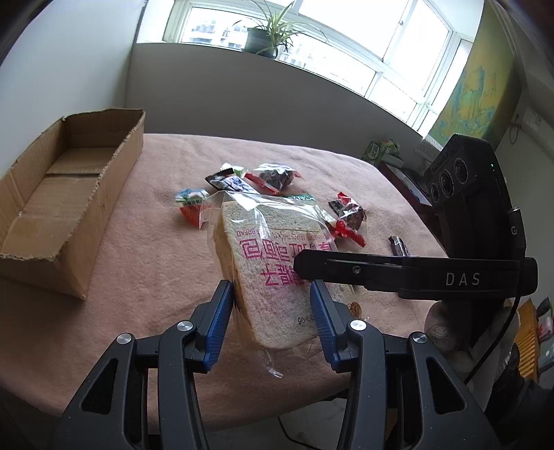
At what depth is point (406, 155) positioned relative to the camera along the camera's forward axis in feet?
3.48

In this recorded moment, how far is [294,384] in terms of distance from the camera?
0.446 feet

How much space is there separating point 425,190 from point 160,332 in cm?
131.4

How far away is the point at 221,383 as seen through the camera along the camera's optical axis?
4.76 inches

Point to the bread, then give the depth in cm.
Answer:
[274, 277], 11.5 cm

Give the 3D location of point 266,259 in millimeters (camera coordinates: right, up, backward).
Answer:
(-4, -16, -120)

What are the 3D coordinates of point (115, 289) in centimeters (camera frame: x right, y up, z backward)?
(-13.3, -5.0, -13.8)

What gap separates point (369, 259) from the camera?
103 mm

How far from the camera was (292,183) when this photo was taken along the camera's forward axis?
32.9 centimetres

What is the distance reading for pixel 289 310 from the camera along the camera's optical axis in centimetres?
11.1

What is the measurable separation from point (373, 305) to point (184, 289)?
7.87 inches

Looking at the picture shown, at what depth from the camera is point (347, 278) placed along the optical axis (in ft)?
0.35

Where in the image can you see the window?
(346, 38)

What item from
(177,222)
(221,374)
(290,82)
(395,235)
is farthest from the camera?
(290,82)

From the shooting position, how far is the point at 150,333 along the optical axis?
0.420ft

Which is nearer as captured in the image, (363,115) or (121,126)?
(121,126)

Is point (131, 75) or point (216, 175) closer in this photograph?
point (216, 175)

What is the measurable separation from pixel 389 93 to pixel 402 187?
4.481ft

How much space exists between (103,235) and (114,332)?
10.0cm

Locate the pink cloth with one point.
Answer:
[145,215]
